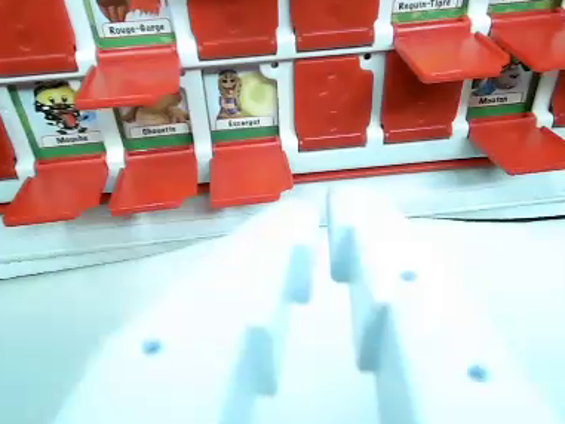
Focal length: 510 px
How much farther the point at (475, 202) is than the point at (364, 218) from the camera: 12cm.
How much farther the point at (447, 148) is than the point at (200, 280) from the camera: 12cm.
How much farther the point at (205, 150) is than the point at (37, 60) from the camera: 3cm.
As the crow flies, the point at (475, 202) to the point at (447, 148) is 3cm.
The range from the camera to the point at (564, 157) is 17cm.
